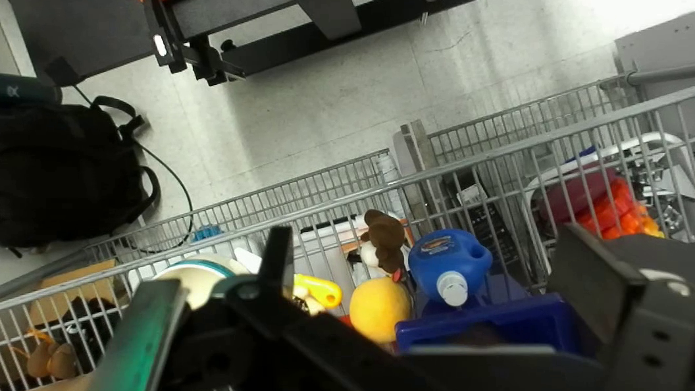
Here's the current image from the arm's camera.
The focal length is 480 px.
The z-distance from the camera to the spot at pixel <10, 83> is 1125 mm.
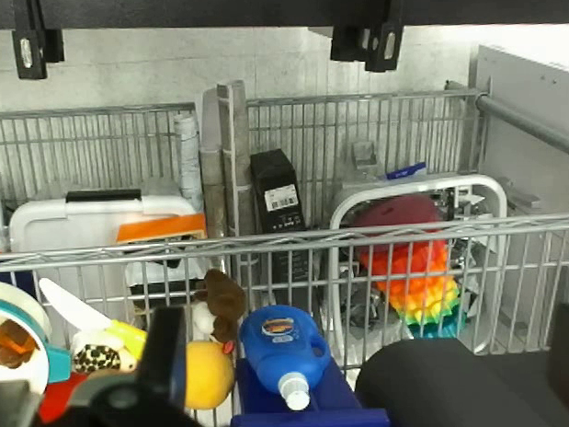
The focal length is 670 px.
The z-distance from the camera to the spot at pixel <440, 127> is 1320 mm.
